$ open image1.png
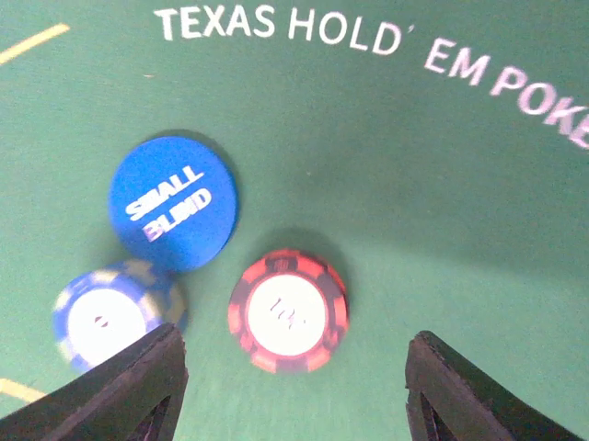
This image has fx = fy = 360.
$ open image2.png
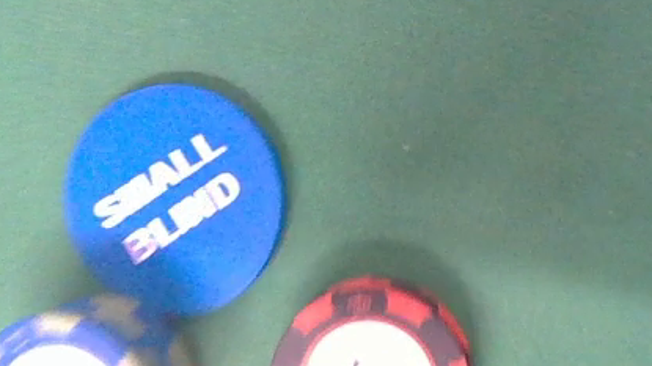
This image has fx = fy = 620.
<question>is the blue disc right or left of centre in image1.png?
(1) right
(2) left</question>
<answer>2</answer>
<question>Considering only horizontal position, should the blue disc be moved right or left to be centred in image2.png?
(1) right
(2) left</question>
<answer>1</answer>
